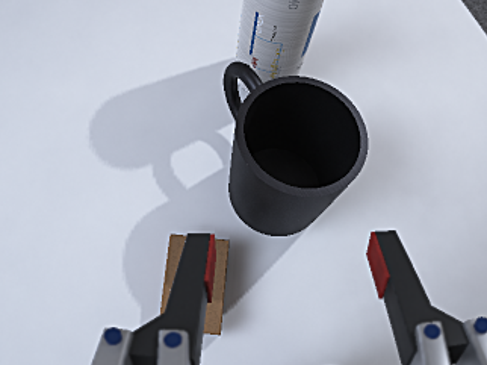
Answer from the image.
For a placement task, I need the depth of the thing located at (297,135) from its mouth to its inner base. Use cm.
8.5 cm

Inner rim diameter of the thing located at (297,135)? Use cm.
6.5 cm

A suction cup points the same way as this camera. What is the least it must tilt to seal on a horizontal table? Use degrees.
22°

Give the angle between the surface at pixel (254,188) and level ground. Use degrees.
90°

